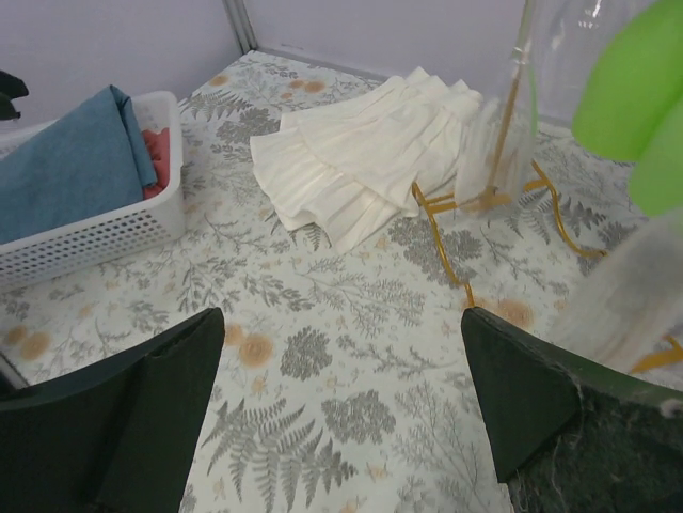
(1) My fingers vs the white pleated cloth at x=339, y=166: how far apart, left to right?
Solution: 0.8 centimeters to the left
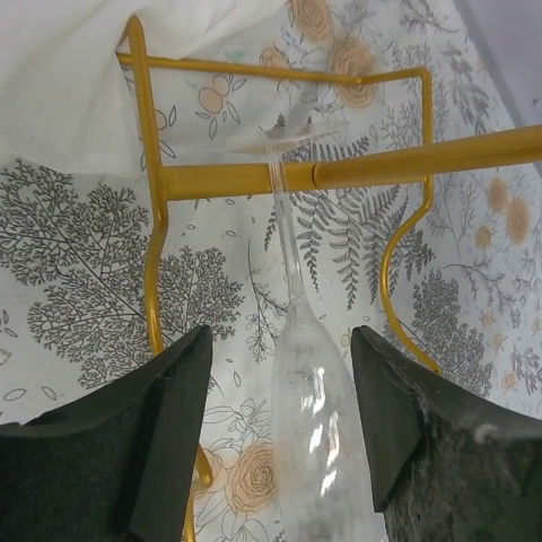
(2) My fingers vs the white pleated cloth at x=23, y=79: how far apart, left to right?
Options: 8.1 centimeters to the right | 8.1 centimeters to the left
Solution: 8.1 centimeters to the left
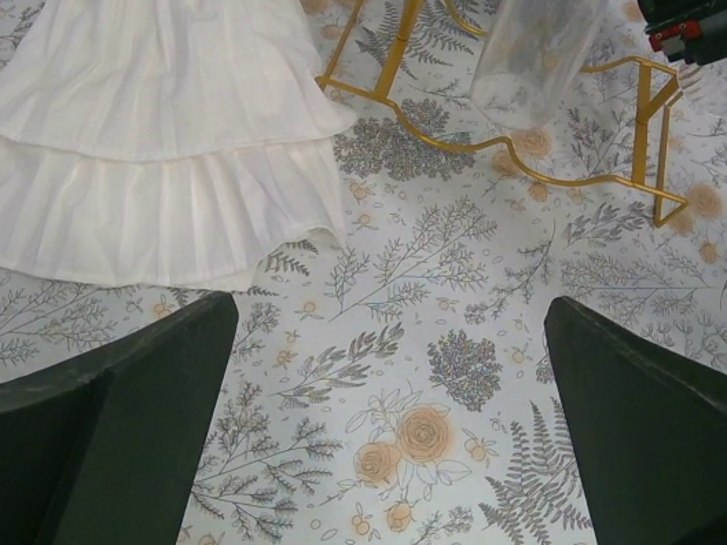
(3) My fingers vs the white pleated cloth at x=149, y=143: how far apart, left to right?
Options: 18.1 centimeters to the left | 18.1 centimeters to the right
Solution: 18.1 centimeters to the left
